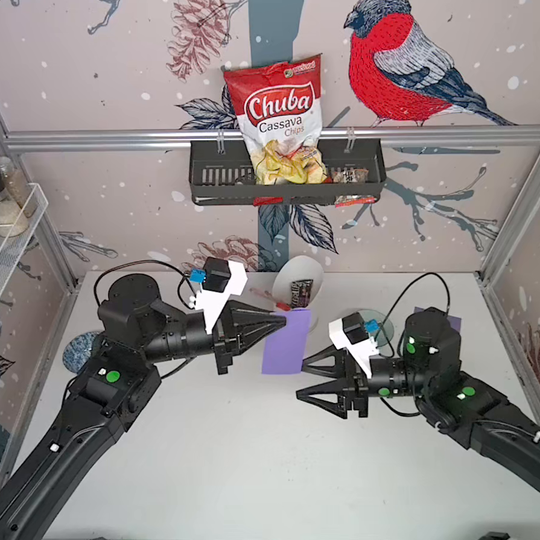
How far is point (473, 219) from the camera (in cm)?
118.8
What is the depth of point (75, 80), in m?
0.883
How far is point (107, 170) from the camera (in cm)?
104.7
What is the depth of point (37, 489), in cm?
43.0
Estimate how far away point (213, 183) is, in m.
0.947
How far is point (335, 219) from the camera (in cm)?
117.1
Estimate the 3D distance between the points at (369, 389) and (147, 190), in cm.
75.2
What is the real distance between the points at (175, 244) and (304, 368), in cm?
65.5
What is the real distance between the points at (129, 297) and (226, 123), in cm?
62.5
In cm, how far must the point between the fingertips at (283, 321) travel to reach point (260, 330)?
3.3
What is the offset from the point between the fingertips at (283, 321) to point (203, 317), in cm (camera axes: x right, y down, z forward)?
-10.4, -0.6, -3.0
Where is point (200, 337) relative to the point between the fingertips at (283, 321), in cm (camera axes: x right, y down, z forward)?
-10.7, 2.0, -4.1
